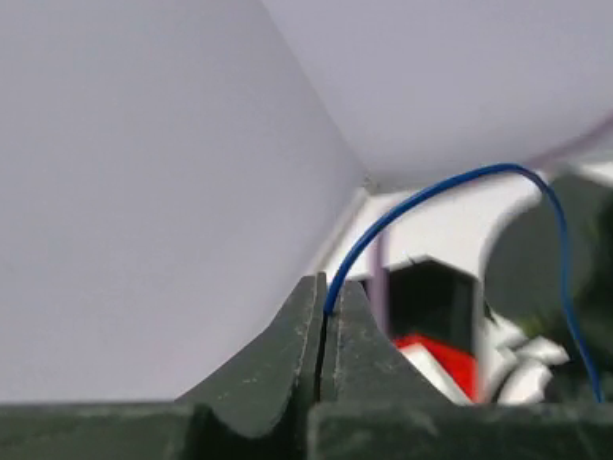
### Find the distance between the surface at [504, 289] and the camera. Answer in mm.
250

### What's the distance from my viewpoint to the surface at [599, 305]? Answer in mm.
227

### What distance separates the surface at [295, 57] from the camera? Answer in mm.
994

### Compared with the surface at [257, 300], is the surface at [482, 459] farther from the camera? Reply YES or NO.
NO.

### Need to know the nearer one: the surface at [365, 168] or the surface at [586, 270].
surface at [586, 270]

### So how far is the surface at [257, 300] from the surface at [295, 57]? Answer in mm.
391

